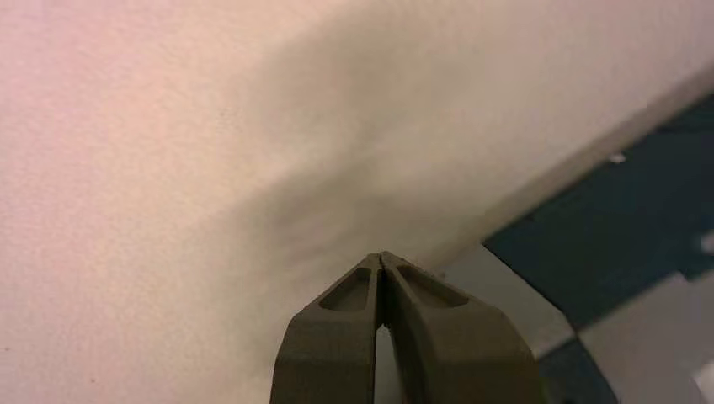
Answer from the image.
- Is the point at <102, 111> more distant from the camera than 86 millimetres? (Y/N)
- Y
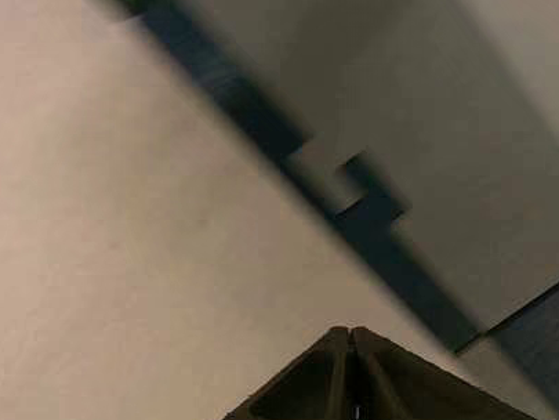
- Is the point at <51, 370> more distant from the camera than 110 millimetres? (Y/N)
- Y
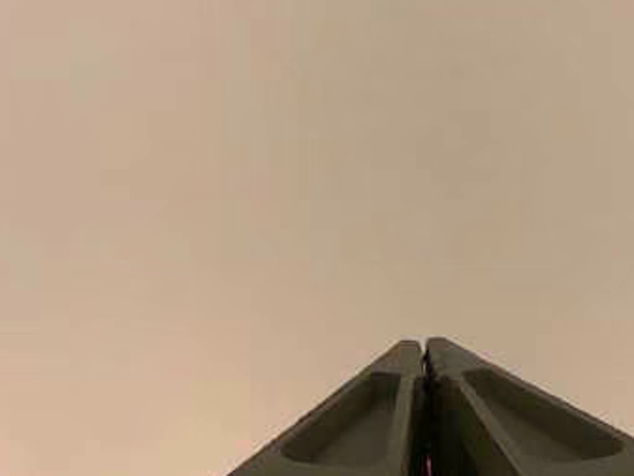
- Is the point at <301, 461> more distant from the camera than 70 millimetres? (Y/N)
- Y
